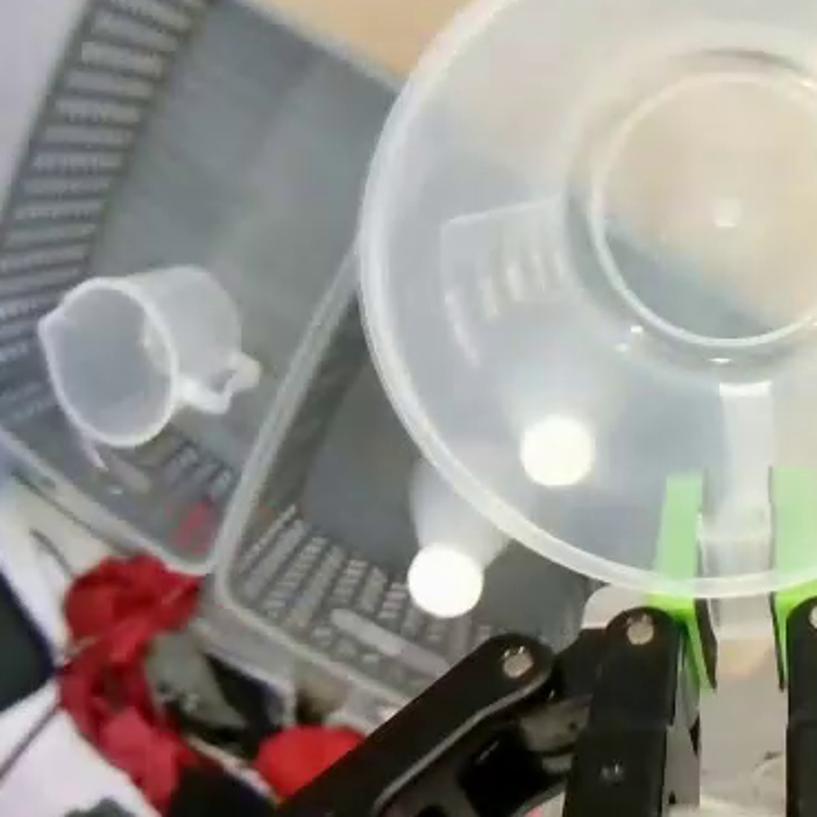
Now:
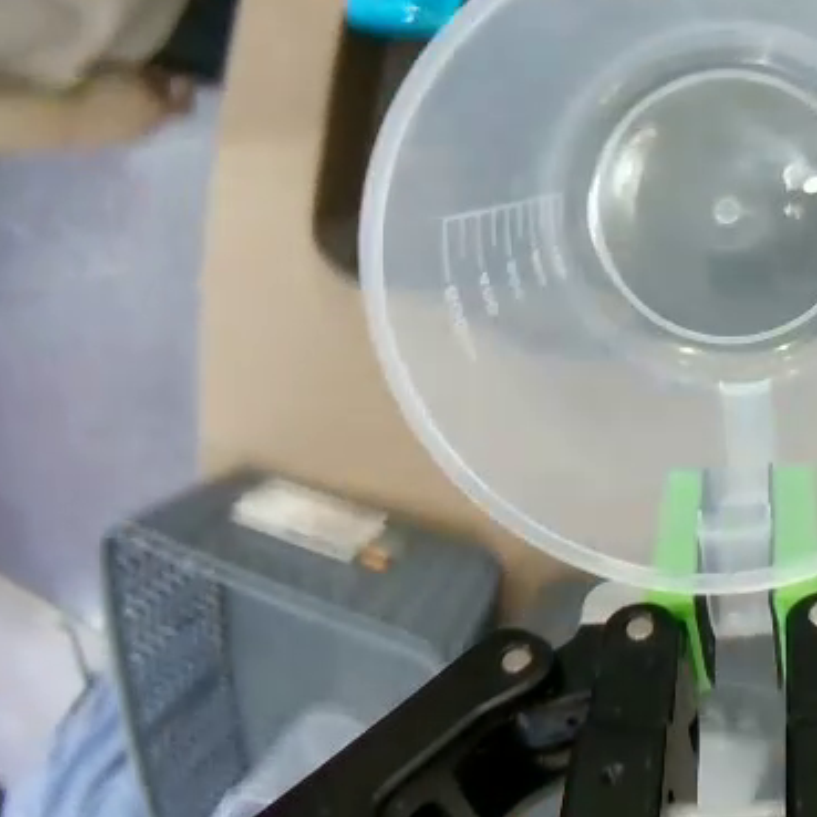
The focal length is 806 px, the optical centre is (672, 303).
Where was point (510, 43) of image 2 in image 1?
moved
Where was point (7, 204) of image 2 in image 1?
out of view
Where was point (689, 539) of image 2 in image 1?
moved
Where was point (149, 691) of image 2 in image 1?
[45, 163]
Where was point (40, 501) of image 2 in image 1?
out of view
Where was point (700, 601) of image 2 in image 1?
moved
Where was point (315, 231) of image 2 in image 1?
out of view
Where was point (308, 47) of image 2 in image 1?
out of view
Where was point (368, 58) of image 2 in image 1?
out of view
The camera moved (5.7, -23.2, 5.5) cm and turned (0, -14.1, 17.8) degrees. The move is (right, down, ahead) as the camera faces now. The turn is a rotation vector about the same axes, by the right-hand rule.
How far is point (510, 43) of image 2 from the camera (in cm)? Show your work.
Match in image 1: it moved, so can't triangulate
Estimated depth ≈ 12.0 cm
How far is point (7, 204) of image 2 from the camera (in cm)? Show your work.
Match in image 1: out of view, so can't triangulate
Estimated depth ≈ 149.0 cm
